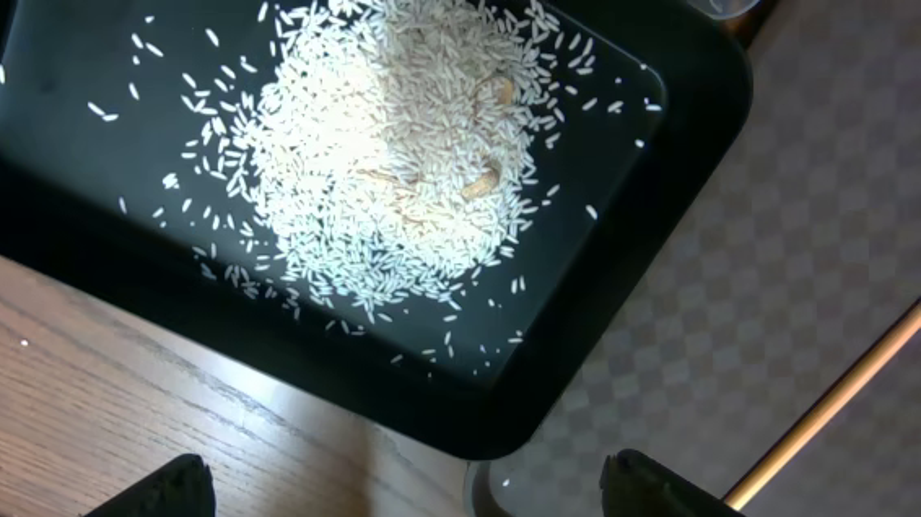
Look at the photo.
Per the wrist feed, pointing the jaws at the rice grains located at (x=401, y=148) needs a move up.
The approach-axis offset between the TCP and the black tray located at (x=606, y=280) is 133 millimeters.
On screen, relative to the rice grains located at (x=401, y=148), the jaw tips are lower.
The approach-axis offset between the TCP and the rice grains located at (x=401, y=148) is 153 millimeters.
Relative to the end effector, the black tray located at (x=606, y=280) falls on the right.
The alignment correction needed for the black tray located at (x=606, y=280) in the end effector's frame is 86 millimeters to the right and 21 millimeters down.
